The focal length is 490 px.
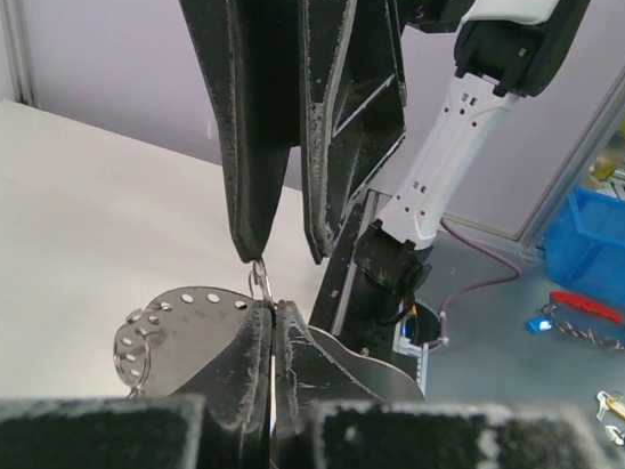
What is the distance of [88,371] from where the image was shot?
1.736ft

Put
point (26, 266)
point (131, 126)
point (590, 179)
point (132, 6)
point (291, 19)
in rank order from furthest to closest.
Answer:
point (590, 179) > point (131, 126) > point (132, 6) > point (26, 266) > point (291, 19)

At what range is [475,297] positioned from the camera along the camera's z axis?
0.774 meters

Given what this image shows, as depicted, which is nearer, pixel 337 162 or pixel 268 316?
pixel 268 316

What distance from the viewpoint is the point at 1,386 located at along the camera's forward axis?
0.491 metres

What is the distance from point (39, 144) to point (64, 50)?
0.665ft

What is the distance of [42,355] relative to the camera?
1.739 feet

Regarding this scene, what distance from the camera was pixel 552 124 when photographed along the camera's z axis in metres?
0.805

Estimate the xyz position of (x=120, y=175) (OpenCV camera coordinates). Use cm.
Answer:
(-33.1, -10.2, 82.3)

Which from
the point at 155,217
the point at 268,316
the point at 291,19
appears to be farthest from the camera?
the point at 155,217

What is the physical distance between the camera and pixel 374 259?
605 millimetres

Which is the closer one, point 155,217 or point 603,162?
point 155,217

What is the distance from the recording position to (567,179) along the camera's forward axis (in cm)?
84.1

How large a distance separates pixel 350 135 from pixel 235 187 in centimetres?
4.7

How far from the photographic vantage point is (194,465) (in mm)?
33

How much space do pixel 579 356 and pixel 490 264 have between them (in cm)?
19.9

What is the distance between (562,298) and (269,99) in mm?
770

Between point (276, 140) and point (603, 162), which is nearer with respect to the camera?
point (276, 140)

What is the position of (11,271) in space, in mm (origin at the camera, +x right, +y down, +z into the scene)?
(-394, 48, 612)

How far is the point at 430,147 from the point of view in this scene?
1.795ft

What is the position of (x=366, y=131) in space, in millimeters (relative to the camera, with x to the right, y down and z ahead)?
(20, -38, 185)

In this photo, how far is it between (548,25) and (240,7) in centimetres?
40.0

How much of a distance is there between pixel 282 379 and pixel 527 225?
0.913 m
